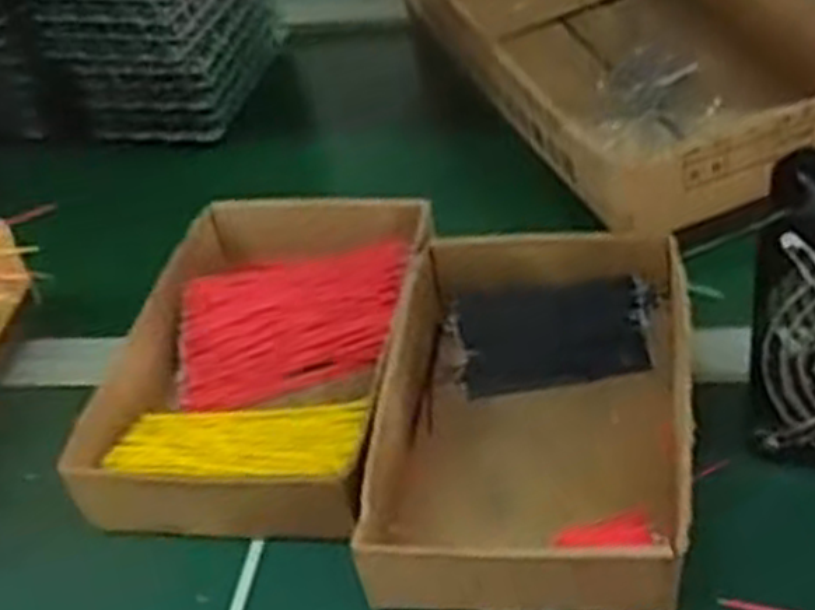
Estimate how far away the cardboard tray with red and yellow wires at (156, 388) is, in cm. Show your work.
Endpoints: (80, 512), (429, 204)
True size ≈ 25.8 cm
Apparent size = √((429 - 80)² + (512 - 204)²) = 465 px
Focal length ≈ 1080 px
Depth = focal length × true size / apparent size = 1080 × 25.8 / 465 = 59.9 cm
